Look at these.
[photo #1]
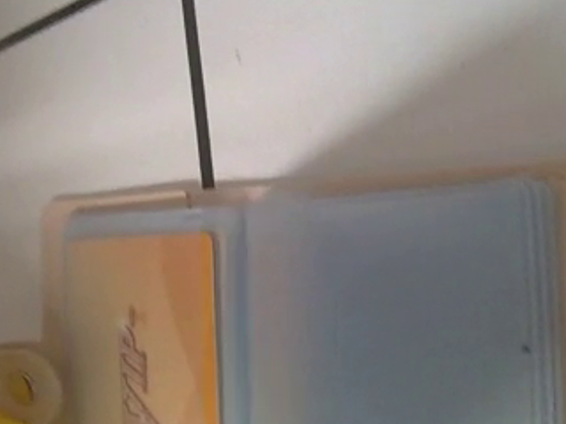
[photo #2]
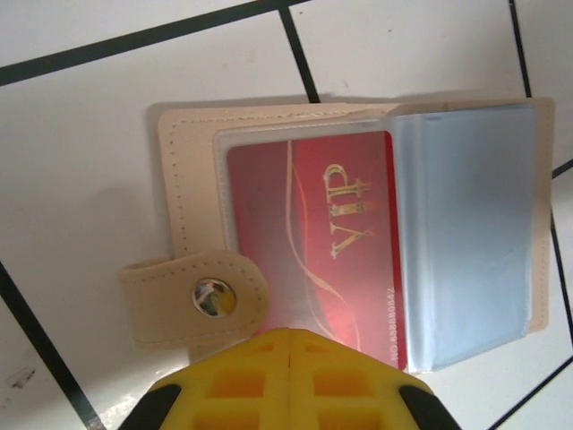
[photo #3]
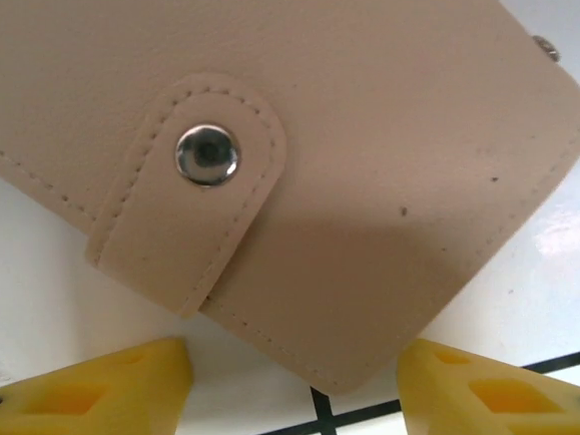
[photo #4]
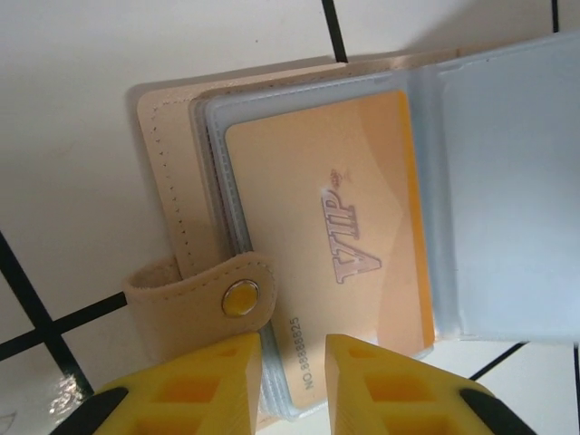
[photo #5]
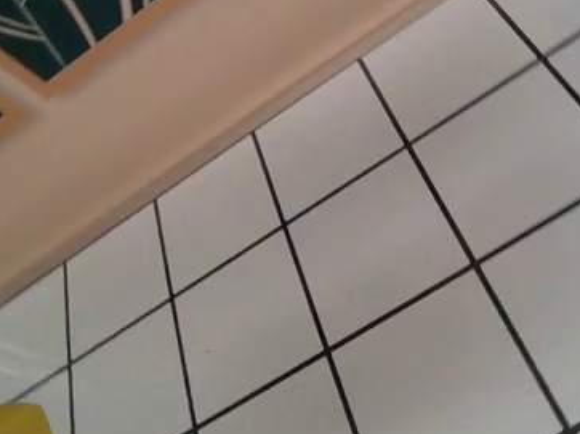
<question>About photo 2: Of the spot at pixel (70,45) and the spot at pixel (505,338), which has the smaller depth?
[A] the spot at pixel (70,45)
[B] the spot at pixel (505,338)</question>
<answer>[A] the spot at pixel (70,45)</answer>
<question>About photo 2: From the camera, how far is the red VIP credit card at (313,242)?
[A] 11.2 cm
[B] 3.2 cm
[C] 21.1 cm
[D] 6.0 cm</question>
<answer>[A] 11.2 cm</answer>
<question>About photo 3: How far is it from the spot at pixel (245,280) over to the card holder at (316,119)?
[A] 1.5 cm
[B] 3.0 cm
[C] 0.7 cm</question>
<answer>[B] 3.0 cm</answer>
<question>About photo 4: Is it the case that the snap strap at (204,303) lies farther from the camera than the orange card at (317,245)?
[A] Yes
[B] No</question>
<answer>[B] No</answer>
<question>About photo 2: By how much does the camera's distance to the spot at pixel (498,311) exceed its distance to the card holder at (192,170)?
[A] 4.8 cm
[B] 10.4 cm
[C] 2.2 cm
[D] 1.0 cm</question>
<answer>[A] 4.8 cm</answer>
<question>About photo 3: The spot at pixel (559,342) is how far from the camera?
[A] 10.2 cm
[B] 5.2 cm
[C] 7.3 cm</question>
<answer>[A] 10.2 cm</answer>
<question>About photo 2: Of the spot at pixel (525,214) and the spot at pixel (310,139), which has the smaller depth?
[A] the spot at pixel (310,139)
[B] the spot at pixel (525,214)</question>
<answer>[A] the spot at pixel (310,139)</answer>
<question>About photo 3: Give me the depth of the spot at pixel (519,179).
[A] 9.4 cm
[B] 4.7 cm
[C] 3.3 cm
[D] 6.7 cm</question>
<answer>[D] 6.7 cm</answer>
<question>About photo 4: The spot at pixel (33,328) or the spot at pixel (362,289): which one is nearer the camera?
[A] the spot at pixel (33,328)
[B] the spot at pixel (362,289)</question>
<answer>[A] the spot at pixel (33,328)</answer>
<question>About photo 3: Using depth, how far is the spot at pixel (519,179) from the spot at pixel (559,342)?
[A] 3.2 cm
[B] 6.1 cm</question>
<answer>[B] 6.1 cm</answer>
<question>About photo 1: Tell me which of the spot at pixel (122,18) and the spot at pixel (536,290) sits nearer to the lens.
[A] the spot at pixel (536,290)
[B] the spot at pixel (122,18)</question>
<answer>[A] the spot at pixel (536,290)</answer>
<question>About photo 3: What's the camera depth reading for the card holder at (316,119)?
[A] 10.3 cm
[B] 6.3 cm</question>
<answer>[B] 6.3 cm</answer>
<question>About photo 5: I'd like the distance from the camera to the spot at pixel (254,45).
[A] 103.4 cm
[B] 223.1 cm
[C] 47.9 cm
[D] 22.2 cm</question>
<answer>[C] 47.9 cm</answer>
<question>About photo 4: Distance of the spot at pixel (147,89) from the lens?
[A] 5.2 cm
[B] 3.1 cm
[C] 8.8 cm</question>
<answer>[C] 8.8 cm</answer>
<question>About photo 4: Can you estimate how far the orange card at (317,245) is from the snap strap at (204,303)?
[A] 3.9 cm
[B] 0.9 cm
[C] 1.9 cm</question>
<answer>[A] 3.9 cm</answer>
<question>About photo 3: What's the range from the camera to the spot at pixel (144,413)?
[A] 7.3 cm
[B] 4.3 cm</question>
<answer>[A] 7.3 cm</answer>
